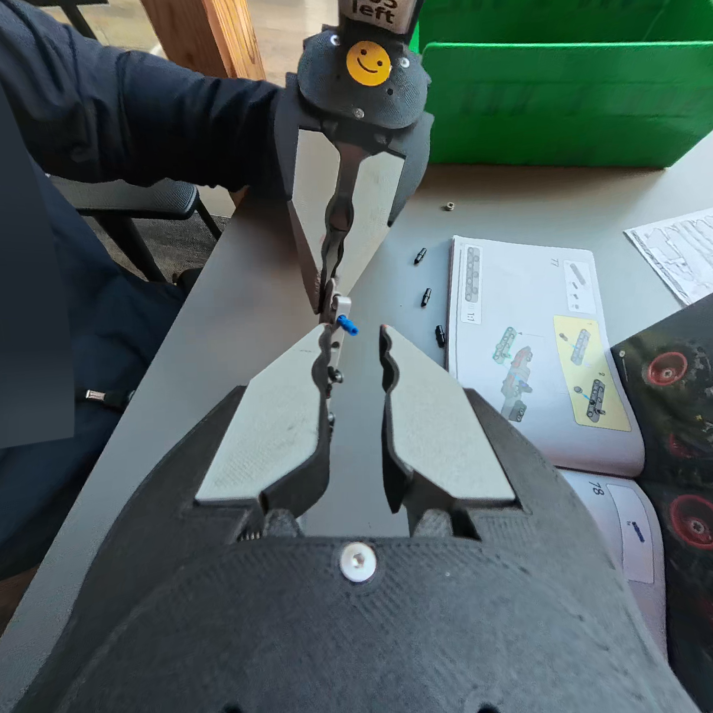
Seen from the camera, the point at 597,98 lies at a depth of 26 cm.
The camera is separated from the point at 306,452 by 7 cm.
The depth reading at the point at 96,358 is 26 cm.
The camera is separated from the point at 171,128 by 29 cm.
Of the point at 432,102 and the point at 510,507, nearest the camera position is the point at 510,507.
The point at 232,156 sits 30 cm from the camera.
